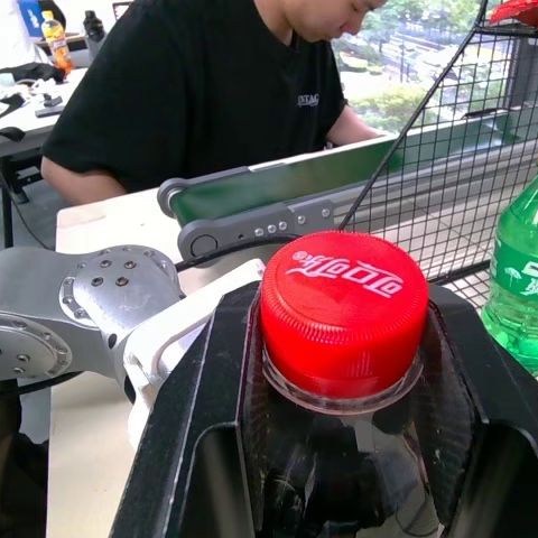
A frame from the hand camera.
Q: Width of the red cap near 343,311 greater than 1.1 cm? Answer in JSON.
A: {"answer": true}
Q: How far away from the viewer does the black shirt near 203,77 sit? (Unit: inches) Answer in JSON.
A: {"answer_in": 26.7}
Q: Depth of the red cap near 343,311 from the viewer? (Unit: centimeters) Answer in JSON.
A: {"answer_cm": 7.0}
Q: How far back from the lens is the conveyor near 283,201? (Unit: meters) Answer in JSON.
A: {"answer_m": 0.429}
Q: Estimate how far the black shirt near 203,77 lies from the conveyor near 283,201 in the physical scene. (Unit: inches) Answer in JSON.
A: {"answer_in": 14.3}
